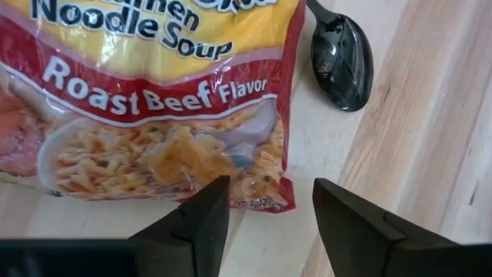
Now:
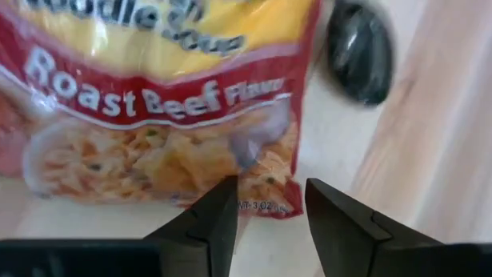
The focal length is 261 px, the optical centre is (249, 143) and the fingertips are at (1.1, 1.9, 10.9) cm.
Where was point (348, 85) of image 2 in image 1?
[331, 91]
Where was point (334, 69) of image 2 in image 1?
[318, 77]
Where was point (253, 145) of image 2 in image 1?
[245, 141]
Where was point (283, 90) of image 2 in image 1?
[269, 90]
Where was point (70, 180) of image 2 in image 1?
[80, 177]
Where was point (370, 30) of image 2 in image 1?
[351, 40]
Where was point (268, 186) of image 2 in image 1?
[265, 184]
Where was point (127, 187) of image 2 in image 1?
[132, 182]
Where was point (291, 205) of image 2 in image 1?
[285, 200]
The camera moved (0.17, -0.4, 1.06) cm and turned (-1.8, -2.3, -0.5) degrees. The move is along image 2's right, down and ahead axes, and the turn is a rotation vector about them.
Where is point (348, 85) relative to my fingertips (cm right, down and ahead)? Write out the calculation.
In image 1: (331, 91)
Lens distortion: small
Without the rotation = (331, 91) rotated by (1.8, 2.3, 0.5) degrees = (344, 82)
Disparity in x = 344 − 348 = -4 px, too small to triangulate
Depth by eye ≈ 13.3 cm
Right of the camera = (x − centre x) × depth / focal length = (348 − 249) × 13.3 / 261 = 5.0 cm
Down from the camera = (y − centre y) × depth / focal length = (85 − 143) × 13.3 / 261 = -3.0 cm
From the fingertips = (right, down, depth) − fingertips = (5.0, -3.0, 13.3) − (1.1, 1.9, 10.9) = (3.9, -4.9, 2.4) cm
Would closing now pinch that exact spot? no
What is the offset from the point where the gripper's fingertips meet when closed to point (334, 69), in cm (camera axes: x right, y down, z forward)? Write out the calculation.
In image 1: (318, 77)
Lens distortion: small
Without the rotation = (318, 77) rotated by (1.8, 2.3, 0.5) degrees = (331, 68)
Disparity in x = 331 − 334 = -3 px, too small to triangulate
Depth by eye ≈ 13.0 cm
Right of the camera = (x − centre x) × depth / focal length = (334 − 249) × 13.0 / 261 = 4.2 cm
Down from the camera = (y − centre y) × depth / focal length = (69 − 143) × 13.0 / 261 = -3.7 cm
From the fingertips = (right, down, depth) − fingertips = (4.2, -3.7, 13.0) − (1.1, 1.9, 10.9) = (3.1, -5.6, 2.1) cm
Would closing now pinch that exact spot? no
